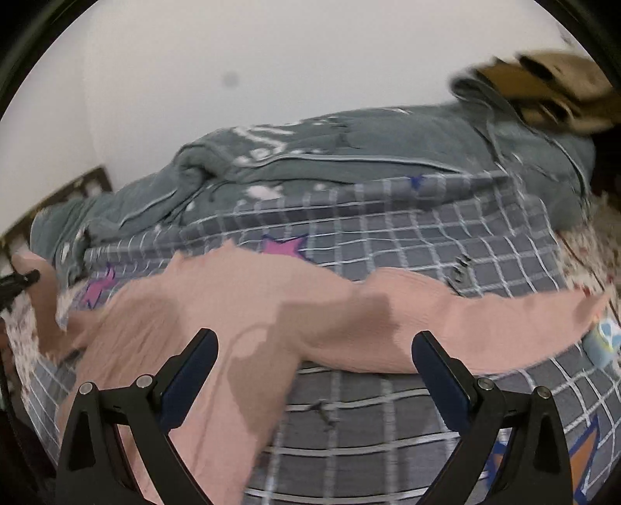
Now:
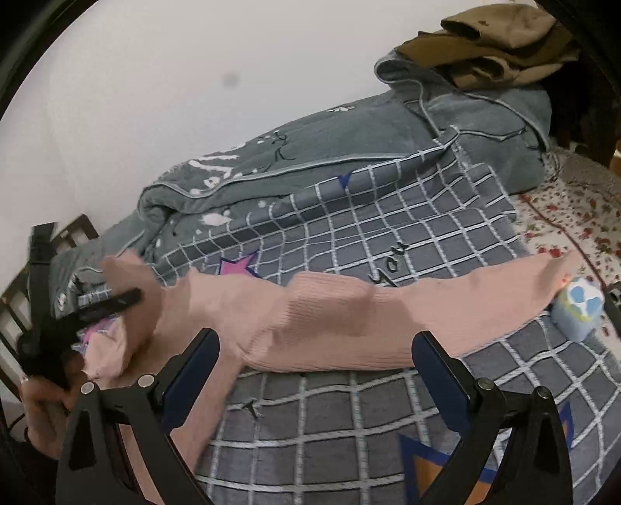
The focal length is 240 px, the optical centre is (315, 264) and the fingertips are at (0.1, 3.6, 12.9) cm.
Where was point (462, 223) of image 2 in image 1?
[516, 249]
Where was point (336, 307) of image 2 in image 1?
[419, 308]
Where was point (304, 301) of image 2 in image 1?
[389, 297]
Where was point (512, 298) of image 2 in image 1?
[557, 323]
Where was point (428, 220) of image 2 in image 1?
[486, 238]
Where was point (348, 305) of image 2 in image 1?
[430, 308]
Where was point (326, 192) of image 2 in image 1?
[397, 189]
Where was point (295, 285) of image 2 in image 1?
[381, 279]
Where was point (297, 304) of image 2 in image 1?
[381, 299]
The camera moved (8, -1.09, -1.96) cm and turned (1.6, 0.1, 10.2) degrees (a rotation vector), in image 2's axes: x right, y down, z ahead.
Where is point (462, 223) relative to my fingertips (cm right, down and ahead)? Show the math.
In image 1: (516, 249)
Lens distortion: too large to triangulate
Depth: about 27.1 cm
Right of the camera: about 19.4 cm
Down from the camera: about -5.4 cm
From the fingertips = (right, down, depth) - fingertips = (19.4, -5.4, 27.1) - (0.1, 3.6, 12.9) = (19.3, -9.0, 14.2) cm
Between the fingers? no
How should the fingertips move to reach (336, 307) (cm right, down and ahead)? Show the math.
In image 1: (419, 308)
Lens distortion: too large to triangulate
Depth: about 21.1 cm
Right of the camera = (x - centre x) * depth / focal length = (336 - 315) * 21.1 / 240 = 1.8 cm
Down from the camera = (y - centre y) * depth / focal length = (307 - 264) * 21.1 / 240 = 3.8 cm
From the fingertips = (right, down, depth) - fingertips = (1.8, 3.8, 21.1) - (0.1, 3.6, 12.9) = (1.7, 0.2, 8.2) cm
Between the fingers? no
